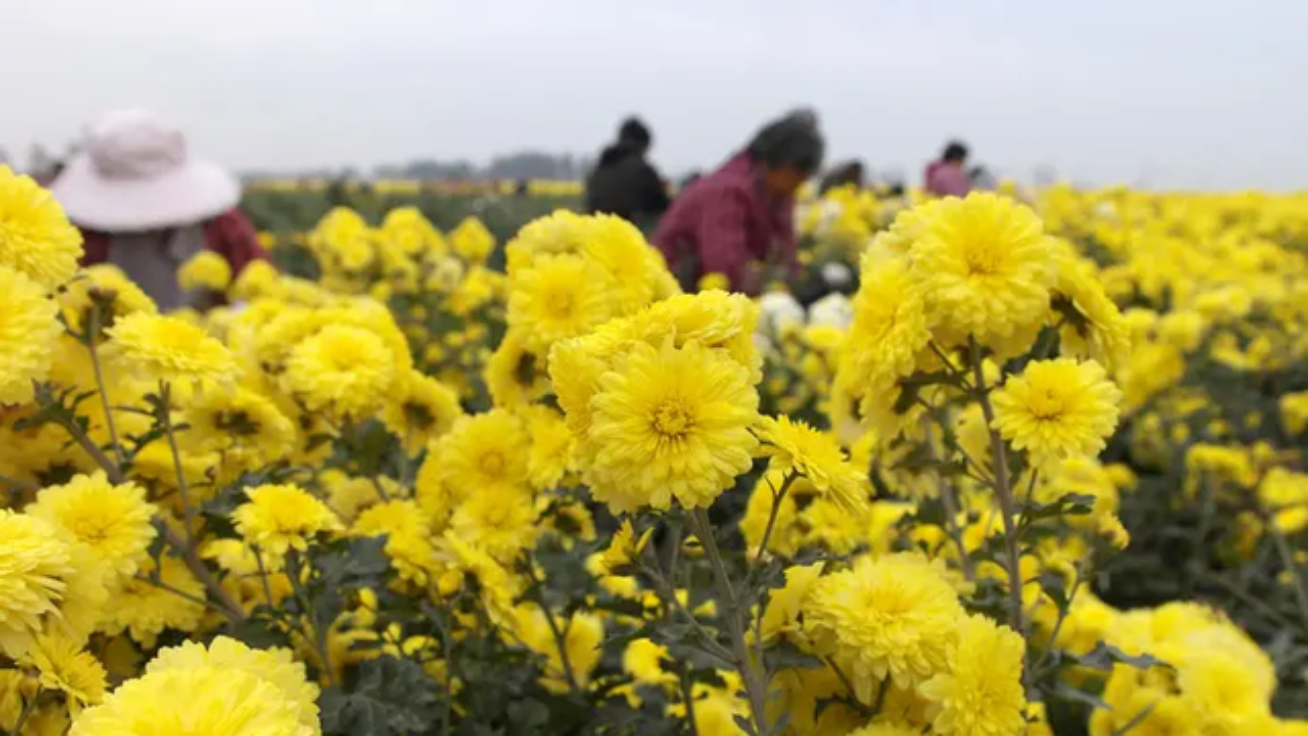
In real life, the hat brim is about 37 cm long.
